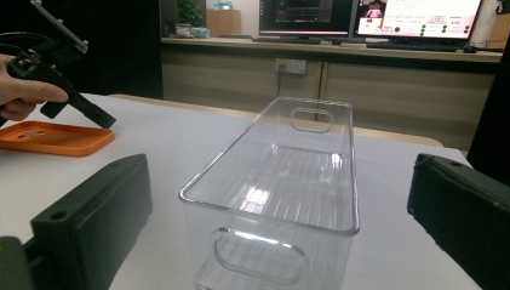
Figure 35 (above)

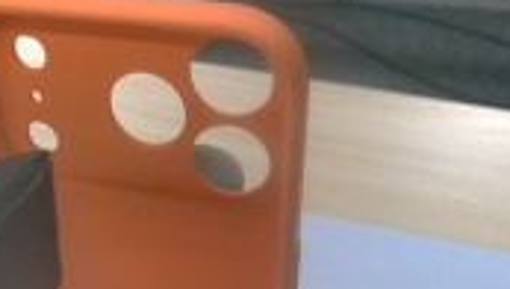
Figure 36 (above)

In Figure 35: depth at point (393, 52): 108.5cm
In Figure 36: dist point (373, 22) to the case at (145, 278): 143.3cm
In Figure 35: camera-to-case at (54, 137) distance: 39.3cm
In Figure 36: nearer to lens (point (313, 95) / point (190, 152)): Point (190, 152)
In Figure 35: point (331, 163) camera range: 34.5cm
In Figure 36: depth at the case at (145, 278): 15.3cm
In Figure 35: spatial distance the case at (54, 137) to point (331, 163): 40.7cm
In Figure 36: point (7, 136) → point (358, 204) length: 19.4cm
